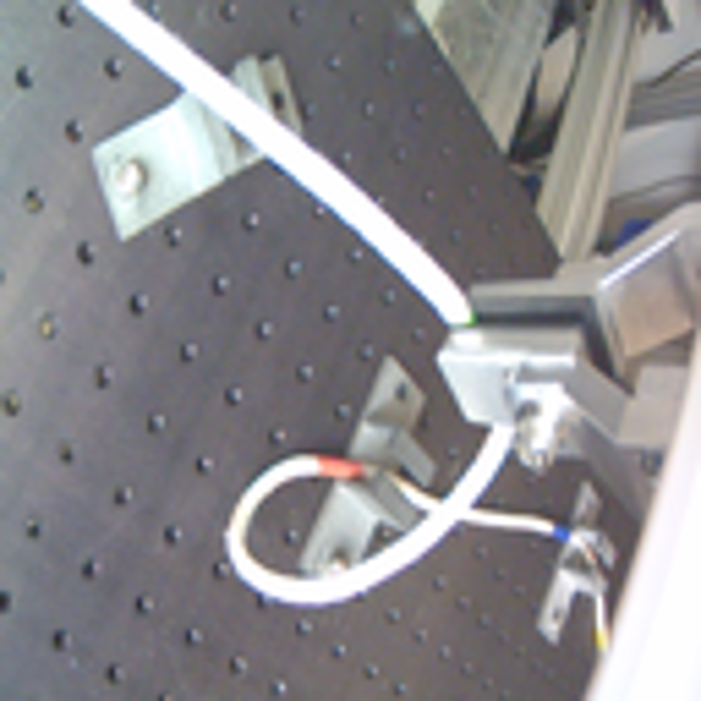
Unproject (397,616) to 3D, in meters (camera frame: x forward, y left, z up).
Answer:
(0.298, -0.027, -0.104)

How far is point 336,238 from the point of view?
267 millimetres

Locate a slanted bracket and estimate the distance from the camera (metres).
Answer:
(172, 150), 0.215 metres

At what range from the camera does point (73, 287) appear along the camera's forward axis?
19.8 cm

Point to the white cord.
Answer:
(336, 183)

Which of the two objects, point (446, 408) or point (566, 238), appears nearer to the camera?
point (446, 408)

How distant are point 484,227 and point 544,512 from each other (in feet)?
0.50

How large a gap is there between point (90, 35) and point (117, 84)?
18 millimetres

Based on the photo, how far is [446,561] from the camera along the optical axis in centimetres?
31.9

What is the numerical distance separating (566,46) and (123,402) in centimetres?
96.2

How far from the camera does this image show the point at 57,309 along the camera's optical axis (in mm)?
194

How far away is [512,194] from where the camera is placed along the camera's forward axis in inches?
13.61

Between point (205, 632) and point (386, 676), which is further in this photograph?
point (386, 676)

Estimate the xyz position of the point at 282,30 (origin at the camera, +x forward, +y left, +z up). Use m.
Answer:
(0.247, 0.029, 0.110)

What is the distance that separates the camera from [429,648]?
1.026 feet

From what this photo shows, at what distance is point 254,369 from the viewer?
0.24m

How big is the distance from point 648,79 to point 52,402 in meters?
1.09

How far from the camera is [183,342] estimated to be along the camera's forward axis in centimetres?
22.4

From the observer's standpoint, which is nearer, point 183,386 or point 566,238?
point 183,386
